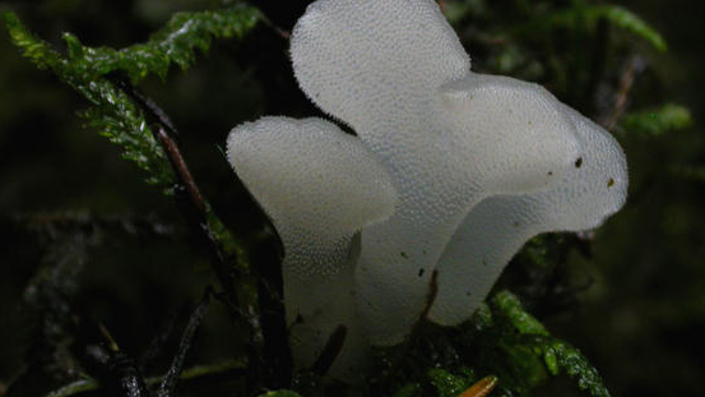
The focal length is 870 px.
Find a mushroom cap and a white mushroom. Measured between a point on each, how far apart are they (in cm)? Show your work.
Mushroom cap: at (316, 224), depth: about 8.8 cm
White mushroom: at (412, 171), depth: about 8.9 cm
Difference in the image plane: about 1.1 cm
Depth difference = 8.9 - 8.8 = 0.1 cm
Straight-line distance = sqrt(difference in the image plane^2 + depth difference^2) = sqrt(1.1^2 + 0.1^2) = 1.1 cm
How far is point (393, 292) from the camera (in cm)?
9.3
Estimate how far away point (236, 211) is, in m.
0.113
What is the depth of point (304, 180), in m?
0.085
